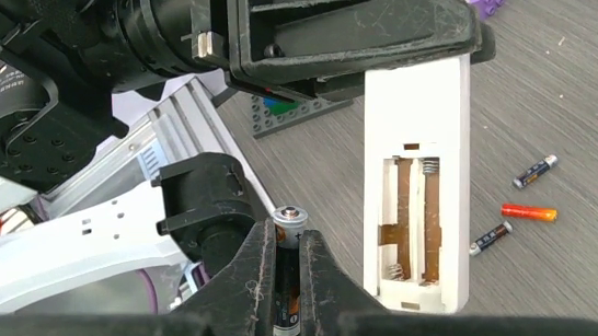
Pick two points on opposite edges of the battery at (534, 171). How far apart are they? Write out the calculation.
Actual span ≈ 4.5 cm
Edge pixels: (515, 186), (557, 156)
Apparent span = √((557 − 515)² + (186 − 156)²) = 52 px
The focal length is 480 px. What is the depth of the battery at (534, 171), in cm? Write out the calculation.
Distance = focal length × actual span / apparent span = 480 × 4.5 / 52 = 41.5 cm
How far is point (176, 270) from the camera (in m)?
0.536
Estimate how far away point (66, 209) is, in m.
0.658
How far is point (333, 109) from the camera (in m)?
0.550
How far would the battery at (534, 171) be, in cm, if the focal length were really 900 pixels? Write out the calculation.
Distance = focal length × actual span / apparent span = 900 × 4.5 / 52 = 77.9 cm
